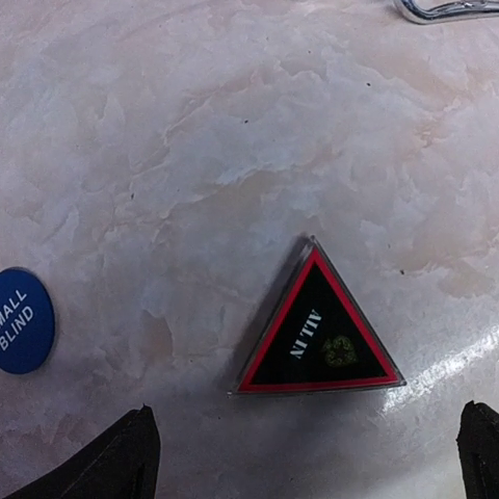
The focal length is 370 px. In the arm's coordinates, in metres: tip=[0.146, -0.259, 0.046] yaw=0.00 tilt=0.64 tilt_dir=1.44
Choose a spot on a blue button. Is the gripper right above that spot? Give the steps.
Blue button: at (16, 312)
Going straight down, the gripper lands at: (296, 397)
Offset right in the image ≈ -0.127 m
Offset up in the image ≈ 0.031 m
Image right, in the arm's axes = (cos(yaw), sin(yaw)) = (cos(0.00), sin(0.00)) = (1.000, 0.000)
Image up, in the arm's axes = (-sin(yaw), cos(yaw)) = (0.000, 1.000)
Move = offset right × image right + offset up × image up = -0.127 × (1.000, 0.000) + 0.031 × (0.000, 1.000) = (-0.127, 0.031) m
Target = tip + move = (0.146, -0.259) + (-0.127, 0.031) = (0.019, -0.228) m
Length of the move = √((-0.127)² + 0.031²) = 0.131 m
Lined up (within 0.02 m)? 0.131 ≥ 0.02, so no
